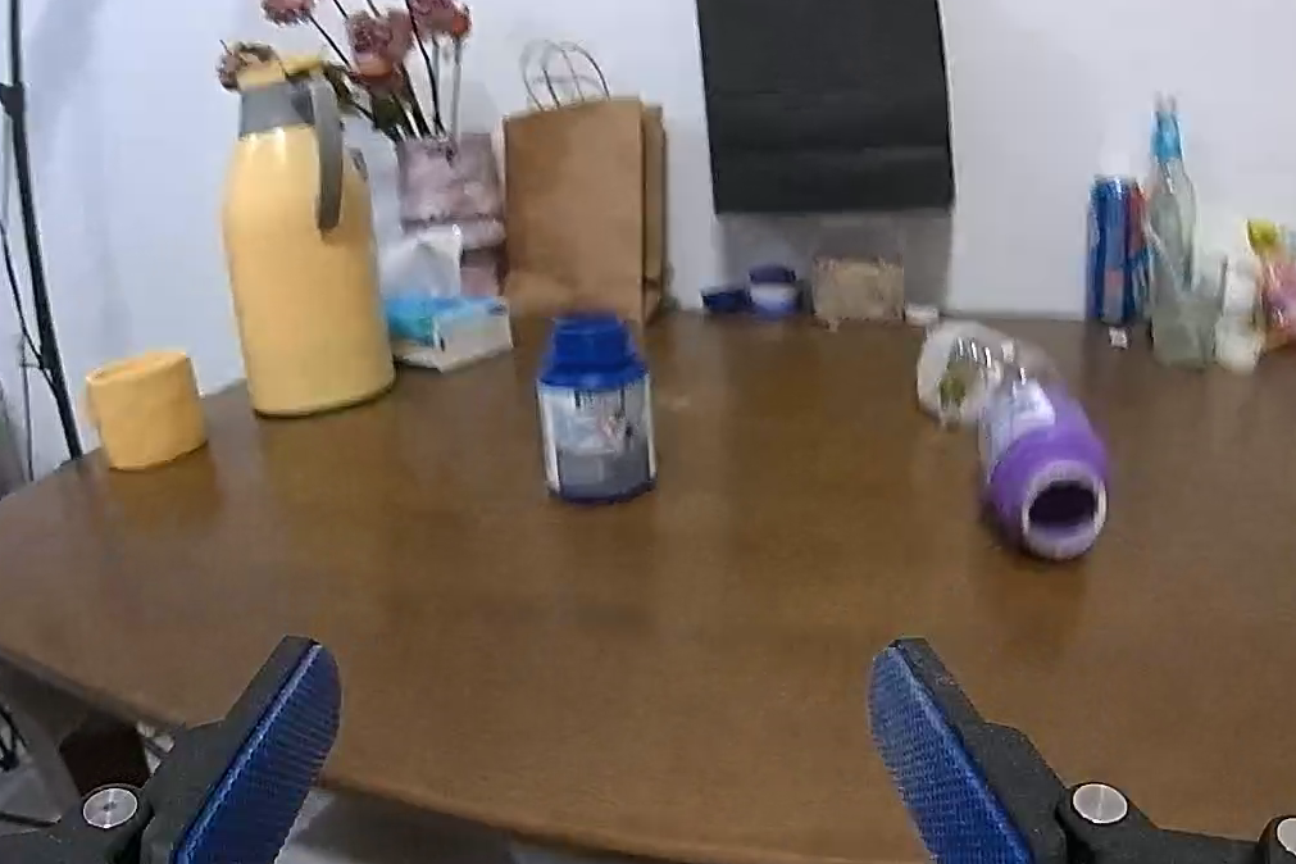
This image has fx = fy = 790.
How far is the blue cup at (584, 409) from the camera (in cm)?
42.6
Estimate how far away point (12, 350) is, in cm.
149.6
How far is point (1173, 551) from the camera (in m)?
0.312
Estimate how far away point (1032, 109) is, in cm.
74.7
